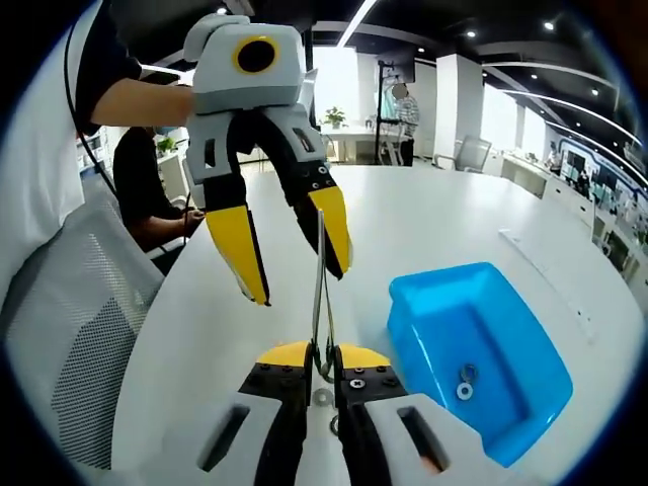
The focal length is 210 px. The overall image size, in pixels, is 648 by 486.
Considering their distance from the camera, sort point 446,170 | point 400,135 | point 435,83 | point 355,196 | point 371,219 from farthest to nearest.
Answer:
point 435,83, point 400,135, point 446,170, point 355,196, point 371,219

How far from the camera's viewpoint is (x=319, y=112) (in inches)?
133.63

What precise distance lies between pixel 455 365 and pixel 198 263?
322 millimetres

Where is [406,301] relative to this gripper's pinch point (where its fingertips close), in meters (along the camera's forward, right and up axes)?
(0.014, 0.053, 0.024)

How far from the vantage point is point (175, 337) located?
164 mm

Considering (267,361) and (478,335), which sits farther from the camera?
(478,335)

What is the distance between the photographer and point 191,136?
0.326 ft

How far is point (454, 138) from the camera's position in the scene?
9.952ft

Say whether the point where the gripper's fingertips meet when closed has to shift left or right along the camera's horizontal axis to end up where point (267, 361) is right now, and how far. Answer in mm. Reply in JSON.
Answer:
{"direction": "left", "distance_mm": 29}

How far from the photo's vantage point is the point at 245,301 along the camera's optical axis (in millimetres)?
211

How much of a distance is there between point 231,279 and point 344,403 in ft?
0.701

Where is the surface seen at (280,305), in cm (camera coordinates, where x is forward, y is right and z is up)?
(20.8, -4.5, -5.8)

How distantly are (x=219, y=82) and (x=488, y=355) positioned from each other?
298 millimetres

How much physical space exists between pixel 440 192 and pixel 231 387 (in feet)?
1.827

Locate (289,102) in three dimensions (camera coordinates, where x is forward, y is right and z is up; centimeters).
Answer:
(12.6, -2.6, 10.4)

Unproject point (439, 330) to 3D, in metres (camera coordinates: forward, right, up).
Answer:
(0.170, 0.108, -0.078)

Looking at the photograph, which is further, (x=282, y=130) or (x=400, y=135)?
(x=400, y=135)

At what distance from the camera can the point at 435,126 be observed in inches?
135.45

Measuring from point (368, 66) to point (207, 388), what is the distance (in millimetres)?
4667

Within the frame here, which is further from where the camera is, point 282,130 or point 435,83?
point 435,83

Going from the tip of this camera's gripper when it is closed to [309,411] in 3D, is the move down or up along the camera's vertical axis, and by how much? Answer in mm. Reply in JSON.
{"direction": "down", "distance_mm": 56}

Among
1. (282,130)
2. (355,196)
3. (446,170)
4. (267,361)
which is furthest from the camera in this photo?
(446,170)

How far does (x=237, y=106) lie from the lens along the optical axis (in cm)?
11.1

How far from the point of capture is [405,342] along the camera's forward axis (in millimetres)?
140

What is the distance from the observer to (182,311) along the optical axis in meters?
0.193

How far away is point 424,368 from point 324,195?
12.3 centimetres

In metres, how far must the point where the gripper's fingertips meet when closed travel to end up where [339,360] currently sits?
0.040
